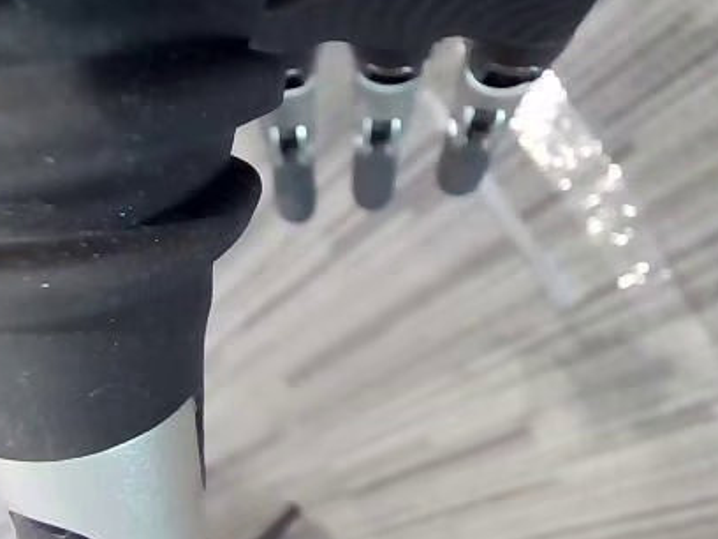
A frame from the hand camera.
### Does the spot at pixel 393,214 sit beyond the 0.3 m mark from the camera? (Y/N)
Y

### Does the spot at pixel 652,136 sit beyond the 0.3 m mark from the camera? (Y/N)
Y

### Does the spot at pixel 143,161 sit beyond the 0.081 m mark from the camera? (Y/N)
N

### Does the spot at pixel 641,277 sit beyond the 1.1 m mark from the camera? (Y/N)
N

### Does the spot at pixel 273,303 sit beyond the 0.6 m mark from the camera? (Y/N)
Y

